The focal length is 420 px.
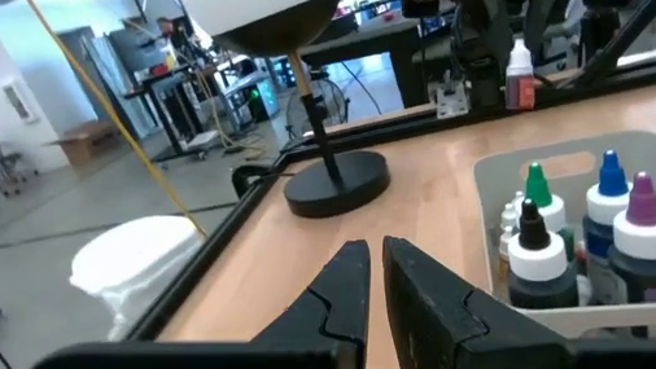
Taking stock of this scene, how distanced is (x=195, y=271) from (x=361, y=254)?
0.459 metres

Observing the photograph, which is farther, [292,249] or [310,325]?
[292,249]

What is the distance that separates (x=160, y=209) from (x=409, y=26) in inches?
113.07

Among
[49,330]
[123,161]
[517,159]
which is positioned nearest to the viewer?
[517,159]

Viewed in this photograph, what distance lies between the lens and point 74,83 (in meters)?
5.833

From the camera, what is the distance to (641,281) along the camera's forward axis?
0.685 feet

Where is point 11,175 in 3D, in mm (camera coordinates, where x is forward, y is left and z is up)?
(5561, 4206, 122)

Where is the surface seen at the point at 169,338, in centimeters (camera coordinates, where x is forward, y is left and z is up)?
(42.7, 16.0, -15.6)

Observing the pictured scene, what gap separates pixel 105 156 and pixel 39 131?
879 mm

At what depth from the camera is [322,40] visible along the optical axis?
49.66 inches

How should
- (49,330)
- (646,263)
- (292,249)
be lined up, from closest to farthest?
(646,263), (292,249), (49,330)

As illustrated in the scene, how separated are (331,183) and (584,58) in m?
0.521

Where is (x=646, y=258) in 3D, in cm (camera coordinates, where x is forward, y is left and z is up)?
(20.9, -16.1, -3.7)

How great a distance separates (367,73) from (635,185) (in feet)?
11.951

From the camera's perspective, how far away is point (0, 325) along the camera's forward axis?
97.31 inches

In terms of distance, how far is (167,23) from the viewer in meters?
4.189

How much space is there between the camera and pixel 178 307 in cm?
47.2

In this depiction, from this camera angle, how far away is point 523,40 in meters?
0.307

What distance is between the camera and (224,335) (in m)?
0.403

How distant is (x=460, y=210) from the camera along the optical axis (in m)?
0.469

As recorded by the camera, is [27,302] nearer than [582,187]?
No

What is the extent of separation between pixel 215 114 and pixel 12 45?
9.967 ft

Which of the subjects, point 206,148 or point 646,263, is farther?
point 206,148
